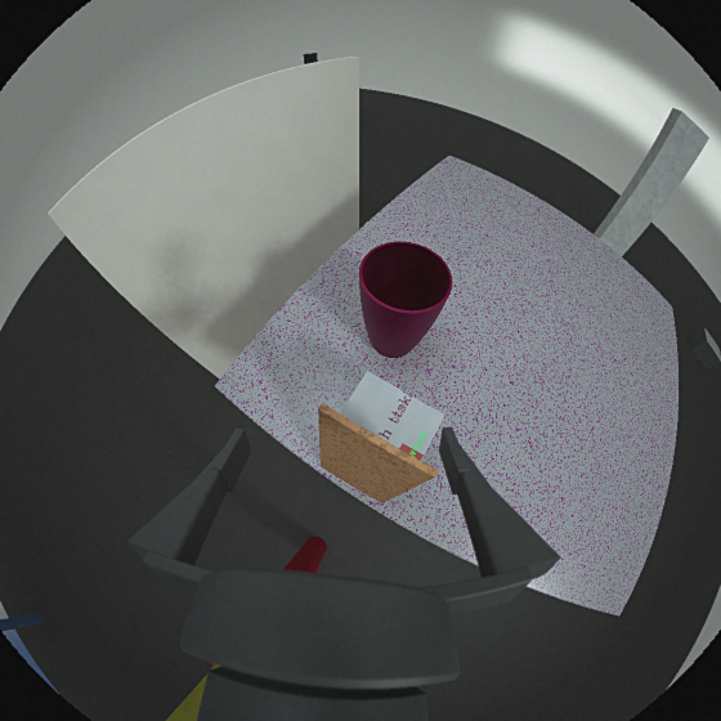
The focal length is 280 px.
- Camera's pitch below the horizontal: 67 deg
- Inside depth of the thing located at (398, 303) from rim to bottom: 139 mm
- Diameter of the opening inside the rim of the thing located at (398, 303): 92 mm
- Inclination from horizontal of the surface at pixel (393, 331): 86 deg
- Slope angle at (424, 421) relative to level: 0 deg
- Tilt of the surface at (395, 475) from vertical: 13 deg
